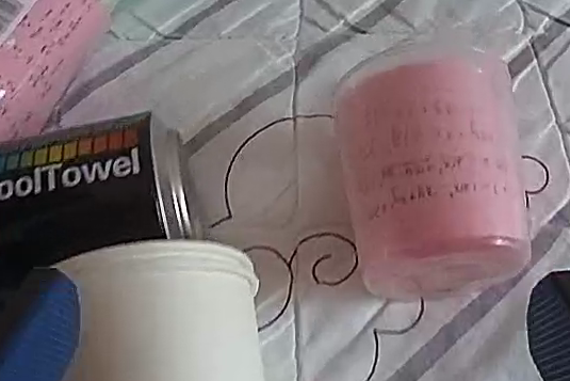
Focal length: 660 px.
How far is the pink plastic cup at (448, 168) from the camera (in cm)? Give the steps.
Actual size ≈ 5.6 cm
Edges: (344, 182), (518, 160)
Size in the image = √((518 - 344)² + (182 - 160)²) = 175 px
Depth = focal length × actual size / size in the image = 660 × 5.6 / 175 = 21.1 cm
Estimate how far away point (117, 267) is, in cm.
16.7
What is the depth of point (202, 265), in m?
0.176
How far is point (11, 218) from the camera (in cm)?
18.6
